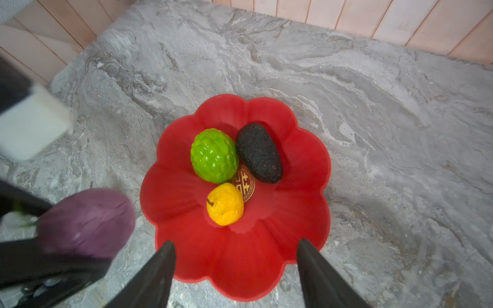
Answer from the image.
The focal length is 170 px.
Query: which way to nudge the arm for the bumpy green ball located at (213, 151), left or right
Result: left
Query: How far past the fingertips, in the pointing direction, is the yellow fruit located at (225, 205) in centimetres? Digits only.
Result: 10.0
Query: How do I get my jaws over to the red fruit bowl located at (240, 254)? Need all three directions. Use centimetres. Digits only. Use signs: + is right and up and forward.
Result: (0.9, -12.4, 8.0)
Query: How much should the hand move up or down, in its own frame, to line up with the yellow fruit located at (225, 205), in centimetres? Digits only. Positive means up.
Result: -6.6
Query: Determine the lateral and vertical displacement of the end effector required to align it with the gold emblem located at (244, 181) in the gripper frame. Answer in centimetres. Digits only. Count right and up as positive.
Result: (1.7, -7.7)
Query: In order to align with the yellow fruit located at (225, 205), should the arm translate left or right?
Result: left
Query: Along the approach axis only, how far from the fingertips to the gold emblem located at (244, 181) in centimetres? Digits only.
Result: 16.3
